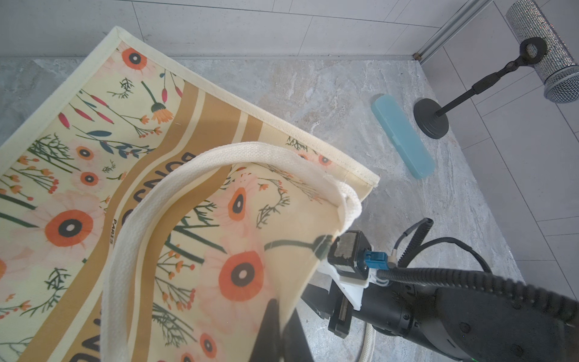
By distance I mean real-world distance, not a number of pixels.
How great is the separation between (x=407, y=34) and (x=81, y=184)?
0.78m

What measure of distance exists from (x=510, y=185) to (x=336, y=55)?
0.58m

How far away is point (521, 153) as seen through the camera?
1.820ft

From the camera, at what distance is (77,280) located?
0.22 m

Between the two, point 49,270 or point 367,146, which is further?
point 367,146

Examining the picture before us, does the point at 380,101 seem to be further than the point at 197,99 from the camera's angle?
Yes

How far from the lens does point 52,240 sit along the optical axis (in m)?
0.22

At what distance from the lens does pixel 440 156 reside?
1.884 feet

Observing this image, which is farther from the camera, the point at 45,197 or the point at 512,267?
the point at 512,267

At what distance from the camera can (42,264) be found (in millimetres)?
214

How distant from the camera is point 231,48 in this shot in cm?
42.4

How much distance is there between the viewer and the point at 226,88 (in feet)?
1.28

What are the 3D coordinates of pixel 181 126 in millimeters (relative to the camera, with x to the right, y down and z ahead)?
(-159, -74, 293)

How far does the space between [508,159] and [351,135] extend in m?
0.47

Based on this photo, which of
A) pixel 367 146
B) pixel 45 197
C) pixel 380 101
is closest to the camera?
pixel 45 197

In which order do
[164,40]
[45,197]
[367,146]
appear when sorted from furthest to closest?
[367,146] → [164,40] → [45,197]

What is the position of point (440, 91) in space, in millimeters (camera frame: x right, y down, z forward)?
(478, -265, 673)

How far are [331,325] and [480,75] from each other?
0.73 m

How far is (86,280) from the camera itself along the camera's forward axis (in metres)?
0.22

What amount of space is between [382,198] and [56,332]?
0.53 m

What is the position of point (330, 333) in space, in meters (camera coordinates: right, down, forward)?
(0.067, 0.238, 0.328)

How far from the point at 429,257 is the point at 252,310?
47.8cm

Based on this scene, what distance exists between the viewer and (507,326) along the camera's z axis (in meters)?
0.14
